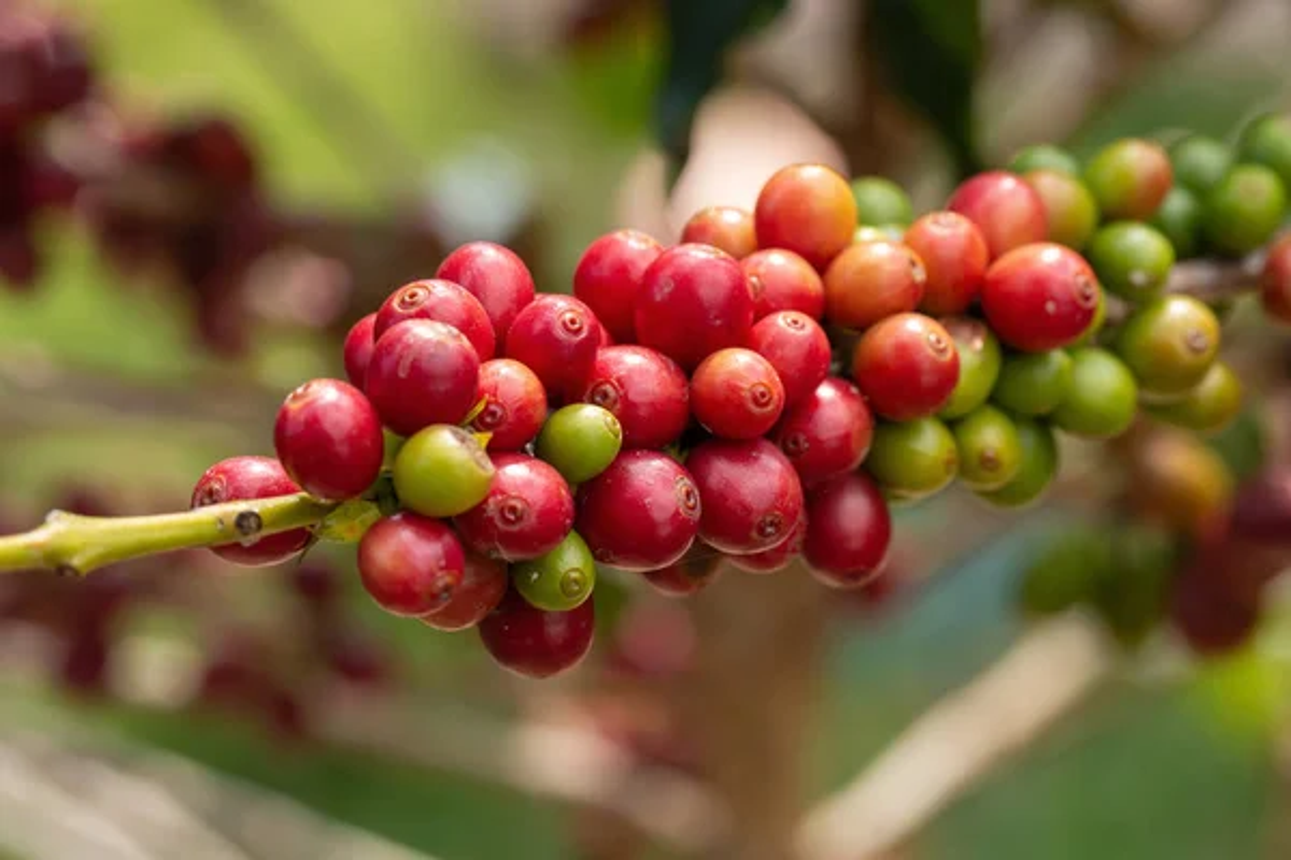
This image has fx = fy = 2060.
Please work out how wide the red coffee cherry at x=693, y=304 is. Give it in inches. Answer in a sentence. The red coffee cherry at x=693, y=304 measures 0.6 in across.
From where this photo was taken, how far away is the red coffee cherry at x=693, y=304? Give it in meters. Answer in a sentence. From the lens, the red coffee cherry at x=693, y=304 is about 0.238 m away.
